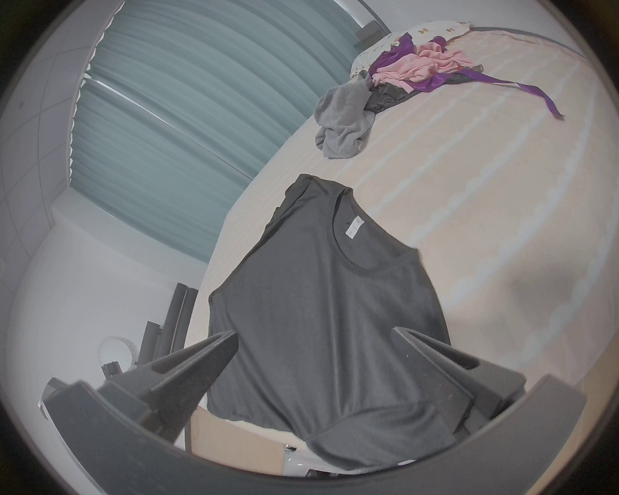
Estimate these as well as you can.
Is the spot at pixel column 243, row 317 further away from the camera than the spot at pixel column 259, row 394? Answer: Yes.
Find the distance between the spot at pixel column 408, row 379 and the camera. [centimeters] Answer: 10.8 cm.
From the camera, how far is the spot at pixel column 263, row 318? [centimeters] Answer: 30.0 cm.
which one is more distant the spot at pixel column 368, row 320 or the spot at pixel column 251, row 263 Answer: The spot at pixel column 251, row 263.
